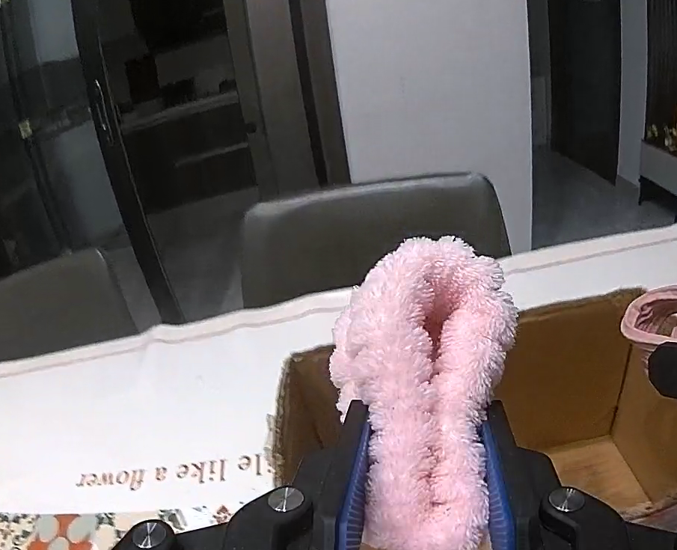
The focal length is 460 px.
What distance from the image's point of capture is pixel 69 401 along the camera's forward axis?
19.57 inches

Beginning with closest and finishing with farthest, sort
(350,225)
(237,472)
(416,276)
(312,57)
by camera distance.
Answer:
1. (416,276)
2. (237,472)
3. (350,225)
4. (312,57)

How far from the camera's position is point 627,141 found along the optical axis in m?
2.209

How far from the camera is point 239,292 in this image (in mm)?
2042

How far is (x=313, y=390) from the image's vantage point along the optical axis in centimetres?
26.6

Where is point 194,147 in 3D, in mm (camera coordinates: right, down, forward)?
(-1042, -893, 3081)

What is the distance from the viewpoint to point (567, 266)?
53.9 cm

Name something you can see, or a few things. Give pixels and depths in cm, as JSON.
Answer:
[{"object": "fluffy light-pink sock", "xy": [427, 380], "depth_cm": 9.2}, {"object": "open cardboard box", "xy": [588, 462], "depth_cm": 28.9}]

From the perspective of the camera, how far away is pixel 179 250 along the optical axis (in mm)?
2621

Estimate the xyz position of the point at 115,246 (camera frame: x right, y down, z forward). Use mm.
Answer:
(-855, -114, 1606)

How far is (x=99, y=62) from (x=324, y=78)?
71.9 cm

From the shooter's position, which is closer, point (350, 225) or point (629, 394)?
point (629, 394)

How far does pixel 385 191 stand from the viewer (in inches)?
23.77

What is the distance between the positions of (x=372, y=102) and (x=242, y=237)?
30.83 inches

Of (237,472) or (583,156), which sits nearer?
(237,472)

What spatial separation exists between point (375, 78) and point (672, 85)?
187.2cm

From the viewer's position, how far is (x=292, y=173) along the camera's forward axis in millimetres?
1489

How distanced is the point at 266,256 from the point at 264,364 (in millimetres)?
170
